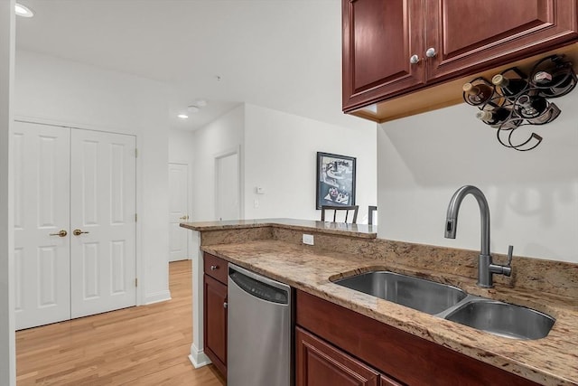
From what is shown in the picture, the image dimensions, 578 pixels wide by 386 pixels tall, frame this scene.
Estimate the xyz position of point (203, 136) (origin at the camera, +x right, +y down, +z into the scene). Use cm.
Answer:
(-163, -107, 533)

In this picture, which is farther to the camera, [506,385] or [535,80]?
[535,80]

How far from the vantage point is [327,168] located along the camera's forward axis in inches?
201

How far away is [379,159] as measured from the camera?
1628 mm

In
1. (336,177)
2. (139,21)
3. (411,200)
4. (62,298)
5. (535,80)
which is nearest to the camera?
(535,80)

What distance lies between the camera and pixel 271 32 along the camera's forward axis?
2385mm

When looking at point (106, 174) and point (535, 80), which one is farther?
point (106, 174)

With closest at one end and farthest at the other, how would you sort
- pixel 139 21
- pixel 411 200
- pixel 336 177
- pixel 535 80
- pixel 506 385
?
pixel 506 385 < pixel 535 80 < pixel 411 200 < pixel 139 21 < pixel 336 177

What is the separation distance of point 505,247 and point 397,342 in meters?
0.68

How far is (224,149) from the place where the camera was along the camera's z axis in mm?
4555

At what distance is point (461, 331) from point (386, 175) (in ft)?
3.17

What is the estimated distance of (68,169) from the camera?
2.87m

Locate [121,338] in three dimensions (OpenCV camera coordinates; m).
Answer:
(-1.48, 1.29, 2.48)

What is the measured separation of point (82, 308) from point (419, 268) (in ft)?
10.8

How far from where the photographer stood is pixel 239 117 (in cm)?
418

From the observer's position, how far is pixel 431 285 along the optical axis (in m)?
1.27

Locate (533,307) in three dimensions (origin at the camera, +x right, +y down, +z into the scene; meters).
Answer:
(0.83, 0.39, 0.95)

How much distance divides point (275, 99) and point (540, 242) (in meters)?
3.48

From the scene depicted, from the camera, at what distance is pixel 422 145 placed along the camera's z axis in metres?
1.43

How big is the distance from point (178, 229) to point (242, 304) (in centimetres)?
452

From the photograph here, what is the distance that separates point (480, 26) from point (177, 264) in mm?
5465

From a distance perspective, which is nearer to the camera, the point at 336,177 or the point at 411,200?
the point at 411,200

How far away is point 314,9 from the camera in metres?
2.08
